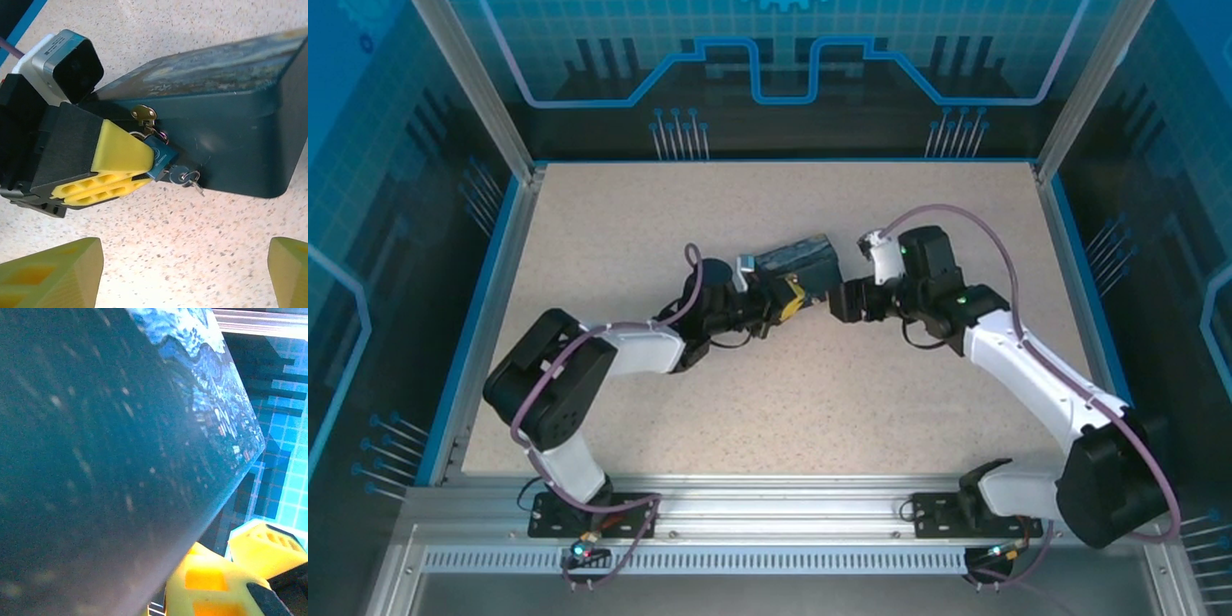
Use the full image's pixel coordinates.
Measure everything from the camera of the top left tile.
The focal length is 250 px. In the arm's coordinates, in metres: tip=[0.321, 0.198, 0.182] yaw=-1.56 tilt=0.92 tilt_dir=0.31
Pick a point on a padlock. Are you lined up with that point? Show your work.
Padlock: pixel (161, 159)
Where the gripper would land if lowered vertically: (248, 257)
Gap right in the picture ≈ -0.033 m
Gap up in the picture ≈ 0.058 m
Picture right, in the arm's axes = (cos(yaw), sin(yaw)) = (cos(-1.56), sin(-1.56)) = (0.011, -1.000)
Picture up, in the arm's axes = (-sin(yaw), cos(yaw)) = (1.000, 0.011)
Move = gap right · picture right + gap up · picture up = -0.033 · (0.011, -1.000) + 0.058 · (1.000, 0.011) = (0.058, 0.034) m
New position = tip + move = (0.321, 0.198) + (0.058, 0.034) = (0.379, 0.232) m
Distance to move = √(0.058² + 0.034²) = 0.067 m
Lined up (within 0.02 m)? 0.067 ≥ 0.02, so no
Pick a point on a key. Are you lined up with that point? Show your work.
Key: pixel (184, 176)
Where the gripper would land if lowered vertically: (248, 257)
Gap right in the picture ≈ -0.021 m
Gap up in the picture ≈ 0.049 m
Picture right, in the arm's axes = (cos(yaw), sin(yaw)) = (cos(-1.56), sin(-1.56)) = (0.011, -1.000)
Picture up, in the arm's axes = (-sin(yaw), cos(yaw)) = (1.000, 0.011)
Move = gap right · picture right + gap up · picture up = -0.021 · (0.011, -1.000) + 0.049 · (1.000, 0.011) = (0.049, 0.022) m
New position = tip + move = (0.321, 0.198) + (0.049, 0.022) = (0.370, 0.220) m
Distance to move = √(0.049² + 0.022²) = 0.054 m
Lined up (within 0.02 m)? 0.054 ≥ 0.02, so no
